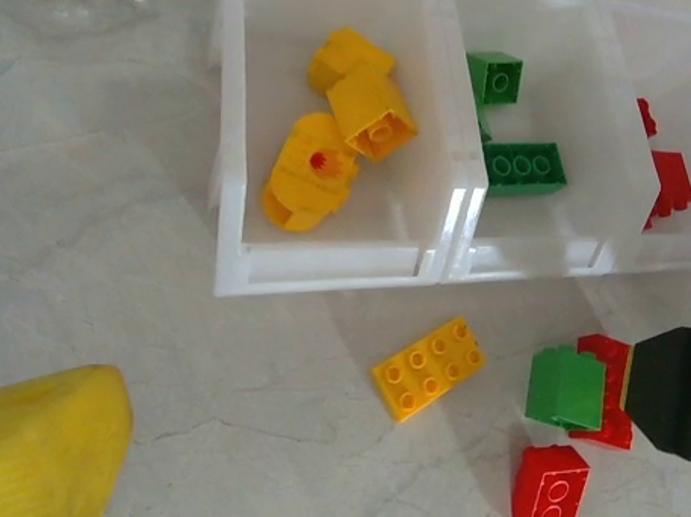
What's the along-axis gap between the gripper tips and the green brick @ [522, 170]? Reply in plain English. Answer: In the pointing direction, the distance still to close between the jaws and the green brick @ [522, 170] is 11.4 in.
Is the gripper currently to the right of the green brick @ [522, 170], so that it must move left? (Y/N) Answer: N
How far past the fingertips, in the pointing direction, is the yellow brick @ [445, 359]? Reply in plain English. Answer: To be level with the yellow brick @ [445, 359], the gripper must still advance 7.4 in.
How far do the fingertips need to slide left or right to match up with the yellow brick @ [445, 359]? Reply in plain English. Answer: Compared with the fingertips, the yellow brick @ [445, 359] sits off to the side by 0.5 in right.
